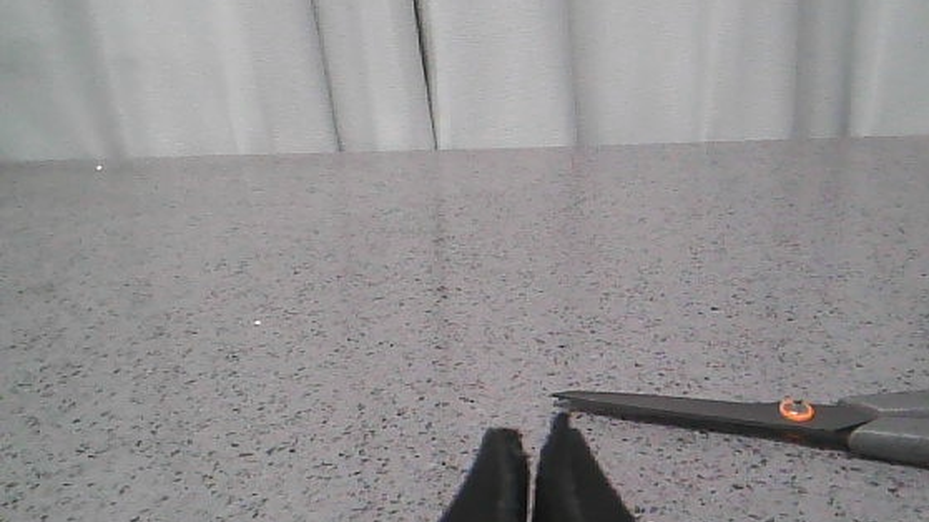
forward distance from the fingertips along the gripper's pointing direction to the scissors located at (865, 423) (centimeters): 13.2
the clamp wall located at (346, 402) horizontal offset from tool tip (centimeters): no clamp wall visible
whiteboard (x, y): not in the image
